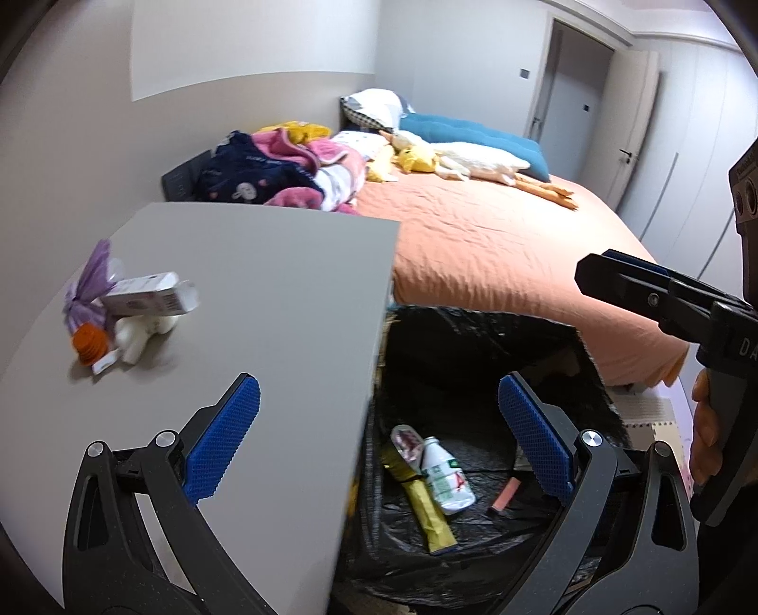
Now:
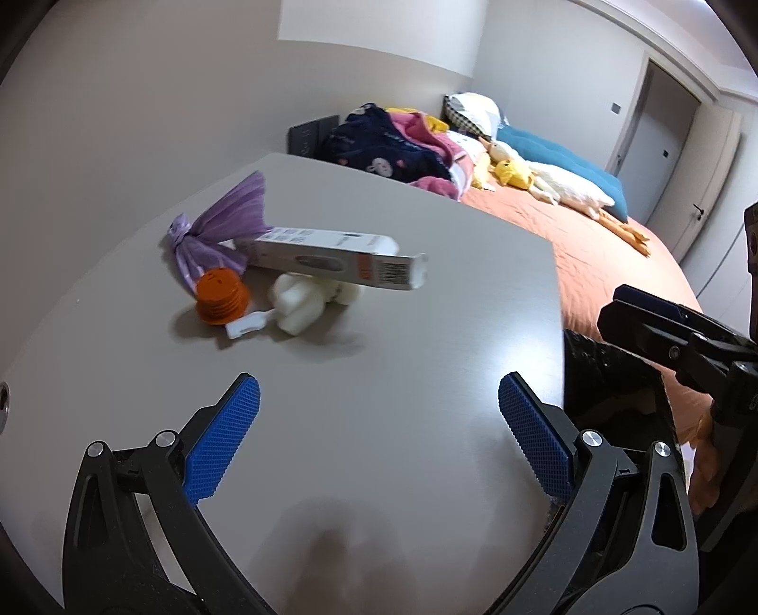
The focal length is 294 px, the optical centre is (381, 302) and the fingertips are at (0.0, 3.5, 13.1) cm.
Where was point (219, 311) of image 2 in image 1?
[86, 355]
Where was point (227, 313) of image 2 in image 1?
[93, 356]
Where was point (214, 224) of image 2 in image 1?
[85, 288]
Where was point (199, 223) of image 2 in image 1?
[78, 289]
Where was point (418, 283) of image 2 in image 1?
[192, 306]
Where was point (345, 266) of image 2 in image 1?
[147, 304]
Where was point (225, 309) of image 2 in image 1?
[90, 353]
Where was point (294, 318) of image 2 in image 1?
[129, 351]
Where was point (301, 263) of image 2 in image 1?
[131, 307]
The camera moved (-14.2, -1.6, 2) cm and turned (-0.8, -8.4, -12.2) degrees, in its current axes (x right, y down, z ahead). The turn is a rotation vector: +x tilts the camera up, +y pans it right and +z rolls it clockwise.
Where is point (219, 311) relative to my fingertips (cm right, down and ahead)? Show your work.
Match in image 1: (86, 355)
Lens distortion: too large to triangulate
Depth ≈ 18.8 cm
Right of the camera ≈ -11.6 cm
Down from the camera ≈ 0.7 cm
Offset = (right, down, depth) - fingertips = (-11.6, 0.7, 18.8) - (0.0, 3.5, 13.1) = (-11.6, -2.8, 5.7) cm
Between the fingers? no
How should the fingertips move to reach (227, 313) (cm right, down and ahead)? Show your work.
Match in image 1: (93, 356)
Lens distortion: too large to triangulate
Depth ≈ 19.2 cm
Right of the camera ≈ -11.1 cm
Down from the camera ≈ 0.8 cm
Offset = (right, down, depth) - fingertips = (-11.1, 0.8, 19.2) - (0.0, 3.5, 13.1) = (-11.1, -2.7, 6.1) cm
Between the fingers? no
